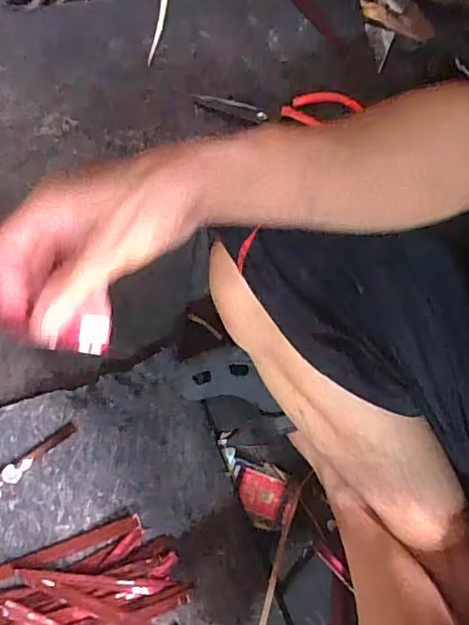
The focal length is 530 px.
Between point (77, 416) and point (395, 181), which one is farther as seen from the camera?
point (77, 416)

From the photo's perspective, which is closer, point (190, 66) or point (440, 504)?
point (440, 504)

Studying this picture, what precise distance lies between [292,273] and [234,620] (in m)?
0.33

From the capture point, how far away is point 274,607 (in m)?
0.50

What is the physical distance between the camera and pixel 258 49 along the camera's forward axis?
0.68m

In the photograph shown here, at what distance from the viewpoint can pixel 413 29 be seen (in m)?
0.69

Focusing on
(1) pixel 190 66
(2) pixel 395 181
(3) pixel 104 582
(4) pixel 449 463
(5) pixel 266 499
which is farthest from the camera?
(1) pixel 190 66

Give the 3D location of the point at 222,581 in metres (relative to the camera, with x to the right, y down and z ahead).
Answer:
(-0.011, 0.253, 0.495)

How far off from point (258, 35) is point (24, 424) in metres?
0.54

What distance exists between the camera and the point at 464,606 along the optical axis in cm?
43.5

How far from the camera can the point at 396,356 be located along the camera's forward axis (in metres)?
0.40

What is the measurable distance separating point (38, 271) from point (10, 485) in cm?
29.4

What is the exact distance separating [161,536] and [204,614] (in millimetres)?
80

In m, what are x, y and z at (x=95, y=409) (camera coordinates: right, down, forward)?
(-0.143, 0.100, 0.549)

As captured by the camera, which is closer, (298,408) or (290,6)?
(298,408)

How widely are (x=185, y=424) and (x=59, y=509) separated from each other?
0.14m

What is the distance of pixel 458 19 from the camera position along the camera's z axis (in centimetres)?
68.4

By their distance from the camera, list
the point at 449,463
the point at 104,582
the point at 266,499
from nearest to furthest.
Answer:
the point at 449,463 → the point at 104,582 → the point at 266,499

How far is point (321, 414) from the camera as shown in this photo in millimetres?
440

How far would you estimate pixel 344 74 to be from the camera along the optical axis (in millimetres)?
699

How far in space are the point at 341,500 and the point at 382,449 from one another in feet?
0.31

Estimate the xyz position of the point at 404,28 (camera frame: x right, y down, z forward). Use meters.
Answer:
(0.220, -0.368, 0.694)

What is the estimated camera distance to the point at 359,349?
1.319ft
